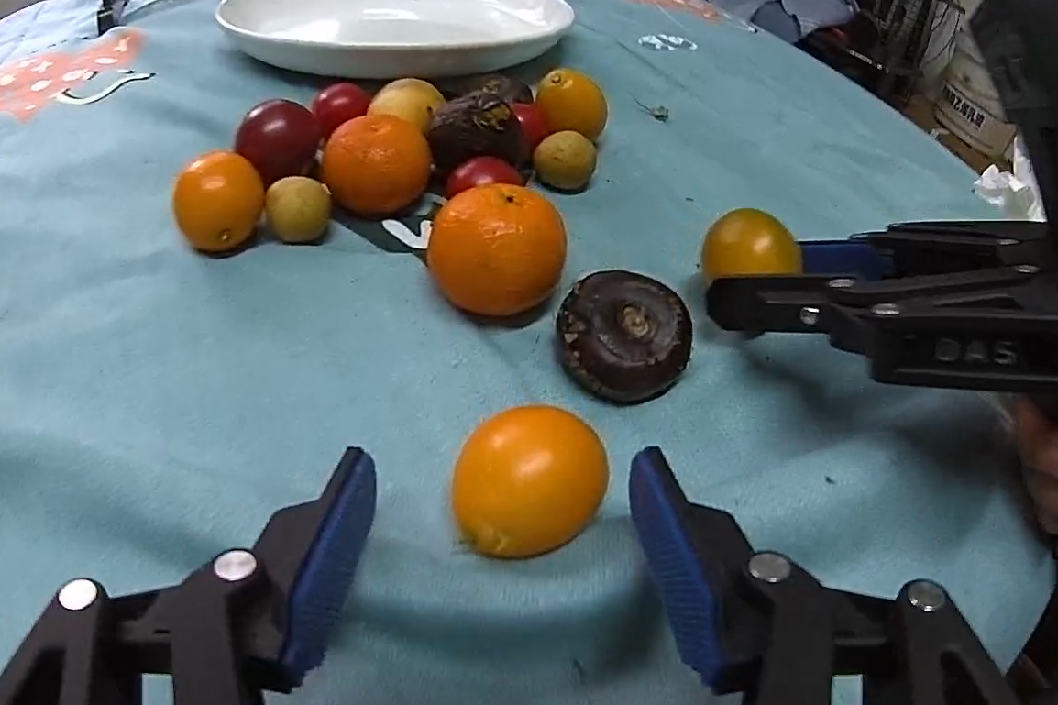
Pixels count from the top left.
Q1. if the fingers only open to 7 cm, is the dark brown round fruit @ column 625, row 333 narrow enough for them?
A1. yes

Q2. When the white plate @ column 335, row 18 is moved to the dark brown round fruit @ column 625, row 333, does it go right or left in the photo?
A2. right

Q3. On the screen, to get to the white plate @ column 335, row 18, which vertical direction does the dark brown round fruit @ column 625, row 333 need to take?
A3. up

